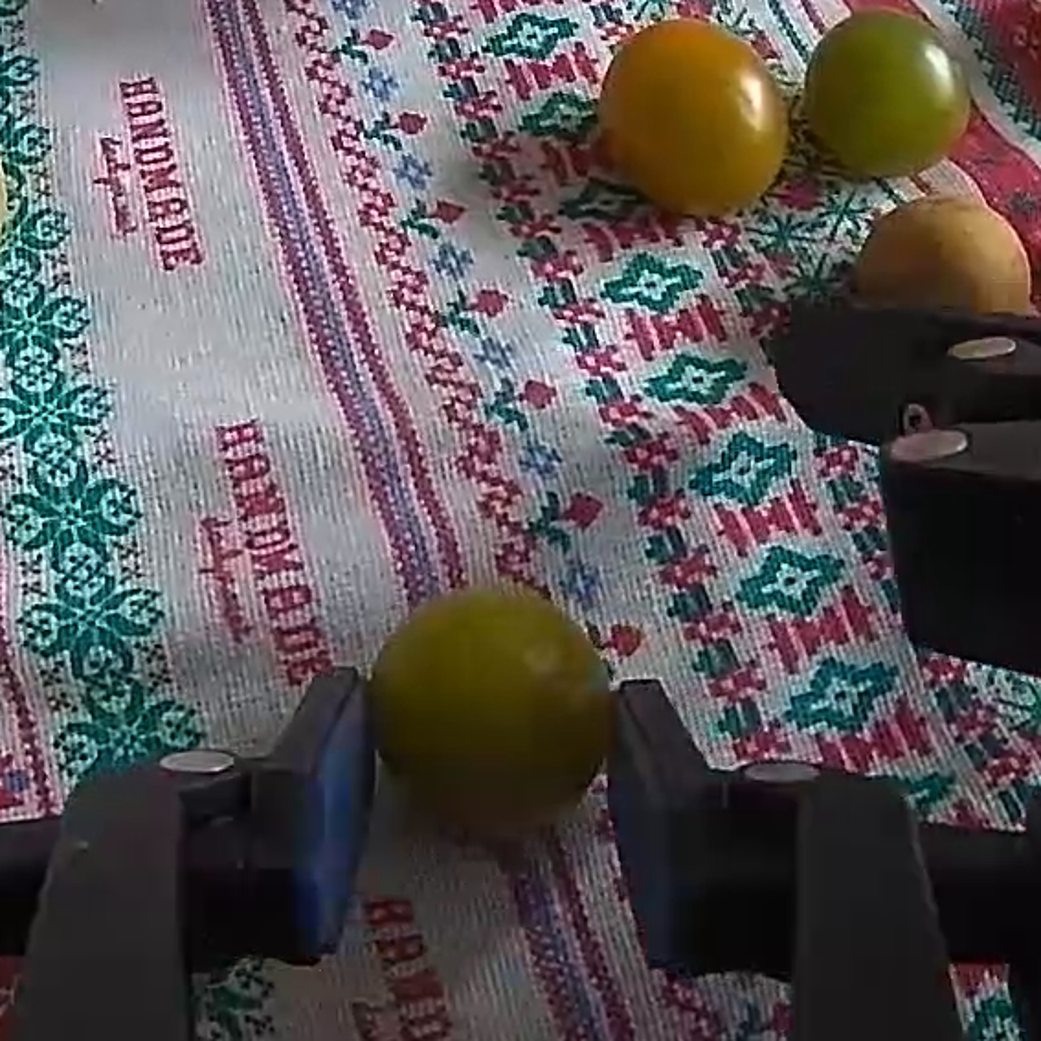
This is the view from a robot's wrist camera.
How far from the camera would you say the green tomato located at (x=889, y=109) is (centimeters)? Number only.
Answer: 21.0
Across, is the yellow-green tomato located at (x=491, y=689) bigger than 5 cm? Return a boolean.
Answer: False
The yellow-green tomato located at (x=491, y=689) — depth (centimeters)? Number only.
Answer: 14.3
